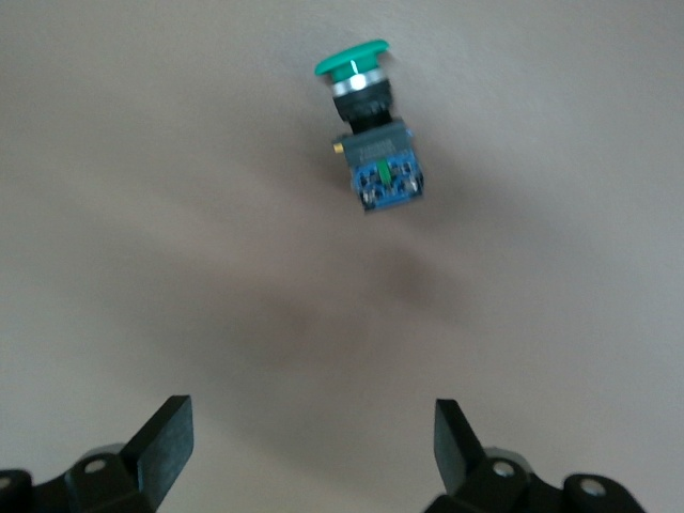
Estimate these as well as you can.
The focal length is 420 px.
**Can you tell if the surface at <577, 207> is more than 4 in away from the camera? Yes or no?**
Yes.

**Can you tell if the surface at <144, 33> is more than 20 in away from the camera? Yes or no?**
No.

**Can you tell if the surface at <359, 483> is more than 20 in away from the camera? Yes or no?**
No.

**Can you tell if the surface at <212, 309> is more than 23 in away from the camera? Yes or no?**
No.

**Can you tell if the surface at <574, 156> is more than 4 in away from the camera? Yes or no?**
Yes.

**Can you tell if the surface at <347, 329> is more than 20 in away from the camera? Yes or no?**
No.

